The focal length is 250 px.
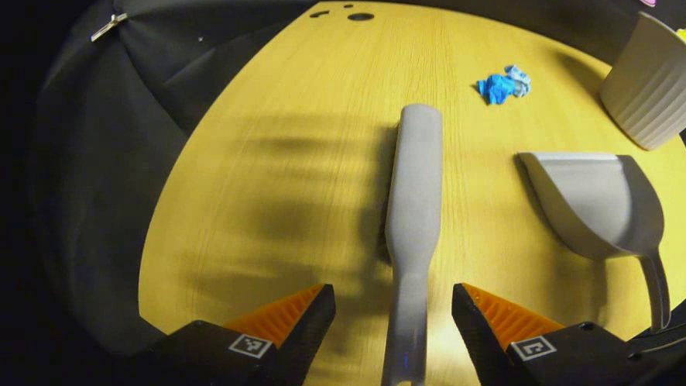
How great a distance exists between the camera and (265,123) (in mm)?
262

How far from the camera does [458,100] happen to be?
0.253 meters

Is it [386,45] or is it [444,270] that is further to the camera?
[386,45]

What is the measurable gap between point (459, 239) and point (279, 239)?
14.8cm

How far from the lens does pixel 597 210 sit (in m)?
0.165

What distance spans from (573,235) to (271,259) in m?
0.263

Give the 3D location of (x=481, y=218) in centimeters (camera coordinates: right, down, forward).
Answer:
(11.8, 2.7, 18.8)

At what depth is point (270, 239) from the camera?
200mm

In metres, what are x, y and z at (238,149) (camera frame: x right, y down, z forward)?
(-0.116, -0.050, 0.249)

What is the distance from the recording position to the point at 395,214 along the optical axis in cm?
15.0

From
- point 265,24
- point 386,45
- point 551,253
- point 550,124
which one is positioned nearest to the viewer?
point 551,253

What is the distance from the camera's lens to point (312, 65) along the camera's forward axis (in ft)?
1.011

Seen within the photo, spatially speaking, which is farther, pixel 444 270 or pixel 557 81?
pixel 557 81

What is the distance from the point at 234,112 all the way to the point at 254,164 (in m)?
0.104

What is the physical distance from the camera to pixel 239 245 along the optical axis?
0.657 feet

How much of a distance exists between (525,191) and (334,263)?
0.193 metres

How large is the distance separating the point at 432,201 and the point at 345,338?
0.433ft

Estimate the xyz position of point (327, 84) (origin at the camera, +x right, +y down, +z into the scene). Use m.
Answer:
(-0.025, -0.151, 0.283)

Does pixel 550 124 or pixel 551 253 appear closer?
pixel 551 253

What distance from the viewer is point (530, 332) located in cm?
6.4

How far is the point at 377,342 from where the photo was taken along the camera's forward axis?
0.153m

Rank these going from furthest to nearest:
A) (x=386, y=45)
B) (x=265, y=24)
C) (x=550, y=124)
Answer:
(x=265, y=24) → (x=386, y=45) → (x=550, y=124)

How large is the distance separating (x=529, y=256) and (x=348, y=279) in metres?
0.157
